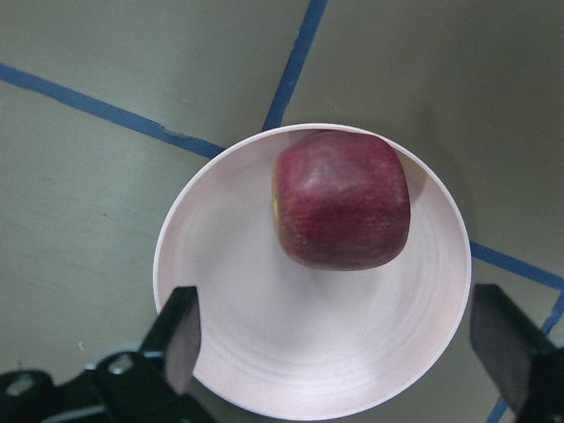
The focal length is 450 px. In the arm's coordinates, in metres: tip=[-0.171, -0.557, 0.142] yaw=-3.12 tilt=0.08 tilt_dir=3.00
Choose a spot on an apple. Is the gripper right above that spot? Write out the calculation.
Apple: at (341, 201)
Spot straight below the gripper: (317, 239)
Offset right in the picture ≈ 0.011 m
Offset up in the picture ≈ 0.020 m
Picture right, in the arm's axes = (cos(yaw), sin(yaw)) = (cos(-3.12), sin(-3.12)) = (-1.000, -0.022)
Picture up, in the arm's axes = (-sin(yaw), cos(yaw)) = (0.022, -1.000)
Move = offset right * picture right + offset up * picture up = 0.011 * (-1.000, -0.022) + 0.020 * (0.022, -1.000) = (-0.011, -0.020) m
New position = tip + move = (-0.171, -0.557) + (-0.011, -0.020) = (-0.182, -0.577) m
Distance to move = sqrt((-0.011)^2 + (-0.020)^2) = 0.023 m
Lined up (within 0.02 m)? 0.023 >= 0.02, so no
